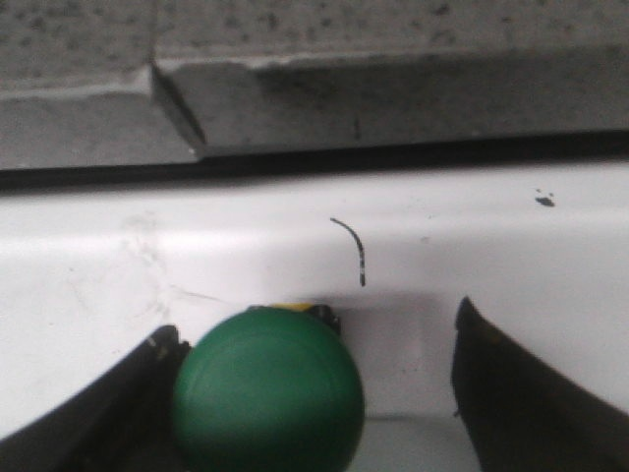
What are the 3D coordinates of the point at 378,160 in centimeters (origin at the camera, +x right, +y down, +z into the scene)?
(2.6, -2.4, 18.5)

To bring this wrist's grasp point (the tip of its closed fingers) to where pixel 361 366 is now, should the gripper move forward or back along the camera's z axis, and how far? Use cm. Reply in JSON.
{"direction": "forward", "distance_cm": 5.2}

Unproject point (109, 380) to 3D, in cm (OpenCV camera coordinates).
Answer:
(-3.6, 2.8, 8.7)

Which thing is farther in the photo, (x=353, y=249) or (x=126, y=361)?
(x=353, y=249)

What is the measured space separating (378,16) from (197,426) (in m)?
0.085

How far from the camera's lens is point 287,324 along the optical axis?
99 millimetres

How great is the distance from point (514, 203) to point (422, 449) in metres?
0.093

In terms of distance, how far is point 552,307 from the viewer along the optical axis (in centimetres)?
17.1

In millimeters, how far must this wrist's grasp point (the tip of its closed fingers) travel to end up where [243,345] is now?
27

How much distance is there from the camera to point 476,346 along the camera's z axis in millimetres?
101

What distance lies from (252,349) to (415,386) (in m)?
0.090

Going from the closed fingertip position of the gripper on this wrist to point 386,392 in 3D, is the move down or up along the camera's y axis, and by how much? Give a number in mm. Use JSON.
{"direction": "down", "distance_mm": 26}

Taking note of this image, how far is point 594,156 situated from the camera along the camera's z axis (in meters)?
0.182

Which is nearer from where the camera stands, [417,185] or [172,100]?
[172,100]

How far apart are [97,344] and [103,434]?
4.38 inches

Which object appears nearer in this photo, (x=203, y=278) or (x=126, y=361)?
(x=126, y=361)

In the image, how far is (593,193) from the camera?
0.587 ft

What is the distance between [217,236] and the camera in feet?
0.597

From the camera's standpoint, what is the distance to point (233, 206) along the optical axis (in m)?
0.184

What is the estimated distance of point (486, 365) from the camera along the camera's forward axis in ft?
0.316

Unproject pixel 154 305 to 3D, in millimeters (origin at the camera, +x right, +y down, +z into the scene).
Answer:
(-57, 29, 177)

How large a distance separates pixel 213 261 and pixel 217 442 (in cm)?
9.5

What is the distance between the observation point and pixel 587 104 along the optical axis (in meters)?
0.117

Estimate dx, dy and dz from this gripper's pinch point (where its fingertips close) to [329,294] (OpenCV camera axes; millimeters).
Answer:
(4, -7, 58)

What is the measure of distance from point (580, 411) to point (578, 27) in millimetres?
68
